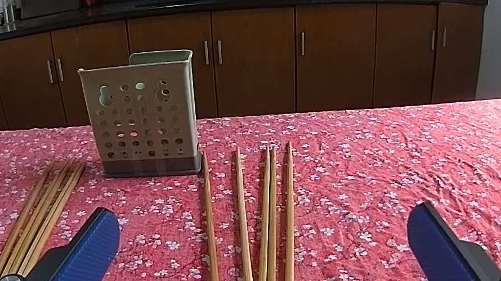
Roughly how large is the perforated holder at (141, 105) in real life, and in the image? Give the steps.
True size ≈ 15.7 cm
Edge pixels: (134, 53), (145, 176)
Apparent size = sqrt((145 - 134)^2 + (176 - 53)^2) = 123 px
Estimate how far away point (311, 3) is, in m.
1.544
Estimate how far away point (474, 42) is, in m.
1.769
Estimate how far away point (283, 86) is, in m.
1.663
